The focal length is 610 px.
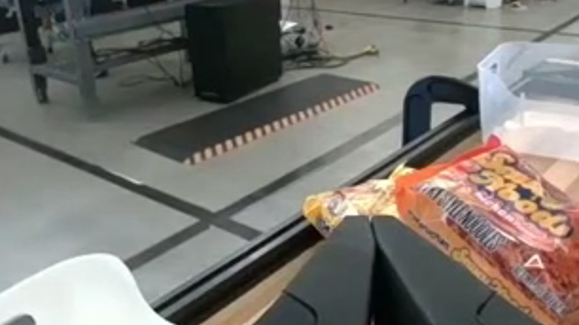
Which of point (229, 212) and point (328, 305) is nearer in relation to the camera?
point (328, 305)

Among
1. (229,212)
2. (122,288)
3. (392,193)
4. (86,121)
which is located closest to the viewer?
(122,288)

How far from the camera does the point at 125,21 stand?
146.45 inches

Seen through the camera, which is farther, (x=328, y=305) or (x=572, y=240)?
(x=572, y=240)

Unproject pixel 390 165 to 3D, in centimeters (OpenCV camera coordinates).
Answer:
(9.2, 0.2, 55.0)

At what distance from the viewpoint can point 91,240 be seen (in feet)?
7.62

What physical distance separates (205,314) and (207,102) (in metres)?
3.50

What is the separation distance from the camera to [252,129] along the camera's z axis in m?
3.34

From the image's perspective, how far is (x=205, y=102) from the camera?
3.82 m

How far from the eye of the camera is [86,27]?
139.18 inches

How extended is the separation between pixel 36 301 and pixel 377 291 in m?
0.25

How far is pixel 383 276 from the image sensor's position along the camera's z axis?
0.09 meters

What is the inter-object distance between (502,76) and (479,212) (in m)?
0.29

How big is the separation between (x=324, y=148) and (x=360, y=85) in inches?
41.77

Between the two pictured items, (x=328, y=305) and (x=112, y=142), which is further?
(x=112, y=142)

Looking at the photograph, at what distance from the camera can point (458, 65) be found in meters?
4.19

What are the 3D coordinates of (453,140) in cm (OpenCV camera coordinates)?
(16.5, -2.2, 61.1)

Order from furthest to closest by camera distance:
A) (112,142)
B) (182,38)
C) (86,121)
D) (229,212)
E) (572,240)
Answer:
(182,38)
(86,121)
(112,142)
(229,212)
(572,240)

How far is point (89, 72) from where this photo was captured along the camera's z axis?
365.8 centimetres

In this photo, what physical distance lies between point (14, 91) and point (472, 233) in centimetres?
443.5

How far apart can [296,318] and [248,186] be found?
263.6cm

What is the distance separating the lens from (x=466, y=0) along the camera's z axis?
5976mm

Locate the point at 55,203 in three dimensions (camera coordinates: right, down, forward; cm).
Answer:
(-98.4, 17.0, 264.8)
